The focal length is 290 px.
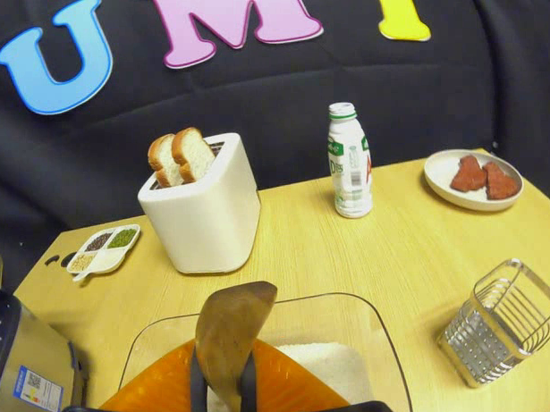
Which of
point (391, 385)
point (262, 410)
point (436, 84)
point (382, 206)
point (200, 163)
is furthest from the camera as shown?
point (436, 84)

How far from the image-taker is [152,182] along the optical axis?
0.372 metres

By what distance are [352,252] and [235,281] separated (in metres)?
0.178

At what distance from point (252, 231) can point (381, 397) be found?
0.337 m

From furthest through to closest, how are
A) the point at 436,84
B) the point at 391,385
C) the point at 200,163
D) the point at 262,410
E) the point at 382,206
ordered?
the point at 436,84
the point at 382,206
the point at 200,163
the point at 391,385
the point at 262,410

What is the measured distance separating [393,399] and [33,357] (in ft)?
1.091

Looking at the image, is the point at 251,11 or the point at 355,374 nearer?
the point at 355,374

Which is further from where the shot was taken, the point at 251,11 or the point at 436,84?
the point at 436,84

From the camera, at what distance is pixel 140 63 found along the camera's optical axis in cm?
52.5

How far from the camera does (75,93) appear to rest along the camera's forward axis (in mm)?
509

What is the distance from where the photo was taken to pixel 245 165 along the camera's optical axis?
0.486 meters

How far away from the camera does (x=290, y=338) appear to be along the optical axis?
29.0 centimetres

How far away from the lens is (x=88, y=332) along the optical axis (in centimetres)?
32.0

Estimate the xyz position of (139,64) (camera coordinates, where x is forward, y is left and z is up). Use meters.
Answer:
(0.525, 0.288, 0.370)

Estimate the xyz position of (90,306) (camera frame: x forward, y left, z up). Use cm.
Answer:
(37.1, 29.3, -18.8)

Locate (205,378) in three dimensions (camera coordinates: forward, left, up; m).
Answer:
(0.092, 0.024, -0.078)

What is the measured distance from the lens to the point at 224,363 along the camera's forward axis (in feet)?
0.325

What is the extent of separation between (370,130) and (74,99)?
0.728 meters

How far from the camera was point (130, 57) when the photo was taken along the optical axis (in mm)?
511

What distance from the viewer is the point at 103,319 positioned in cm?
34.3

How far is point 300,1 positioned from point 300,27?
79mm

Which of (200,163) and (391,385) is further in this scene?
(200,163)

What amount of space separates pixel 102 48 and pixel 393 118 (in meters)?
0.730
